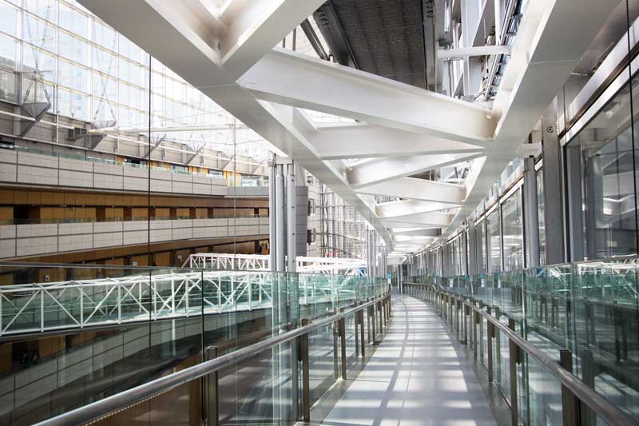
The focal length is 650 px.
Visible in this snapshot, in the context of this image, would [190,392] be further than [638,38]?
No

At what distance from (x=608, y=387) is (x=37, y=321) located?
194 cm

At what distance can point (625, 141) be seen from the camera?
6246 mm

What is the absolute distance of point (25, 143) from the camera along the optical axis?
11.1 ft

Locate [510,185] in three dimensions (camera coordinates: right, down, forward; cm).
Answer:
(379, -55, 1297)

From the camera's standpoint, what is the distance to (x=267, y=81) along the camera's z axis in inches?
239

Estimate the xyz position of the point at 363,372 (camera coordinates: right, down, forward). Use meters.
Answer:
(0.54, 1.94, 7.96)

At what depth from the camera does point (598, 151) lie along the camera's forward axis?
23.5 ft

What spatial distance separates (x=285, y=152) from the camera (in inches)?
370

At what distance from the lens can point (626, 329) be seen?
2.17 meters

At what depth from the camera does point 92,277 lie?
2.30 m

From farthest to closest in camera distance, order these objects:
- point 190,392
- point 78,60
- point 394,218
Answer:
1. point 394,218
2. point 78,60
3. point 190,392

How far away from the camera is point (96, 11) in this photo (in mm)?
3934

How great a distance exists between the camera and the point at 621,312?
2.24m

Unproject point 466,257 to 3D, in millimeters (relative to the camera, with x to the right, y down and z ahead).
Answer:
(5716, 1735, 25375)

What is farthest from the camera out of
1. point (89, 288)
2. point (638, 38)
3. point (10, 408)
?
point (638, 38)

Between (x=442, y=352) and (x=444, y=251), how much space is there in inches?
1104

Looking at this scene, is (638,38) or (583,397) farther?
(638,38)

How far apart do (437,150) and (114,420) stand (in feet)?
24.9

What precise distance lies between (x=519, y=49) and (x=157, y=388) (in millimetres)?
4462

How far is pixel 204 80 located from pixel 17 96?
2.24m

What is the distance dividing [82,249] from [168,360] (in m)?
1.43

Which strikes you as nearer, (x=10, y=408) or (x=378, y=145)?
(x=10, y=408)
